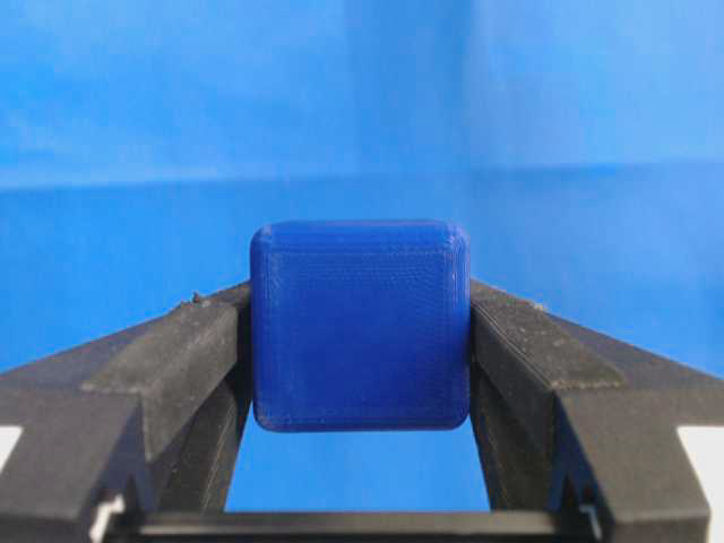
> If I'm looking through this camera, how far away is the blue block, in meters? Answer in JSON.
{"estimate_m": 0.137}
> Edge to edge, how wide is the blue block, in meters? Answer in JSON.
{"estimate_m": 0.042}
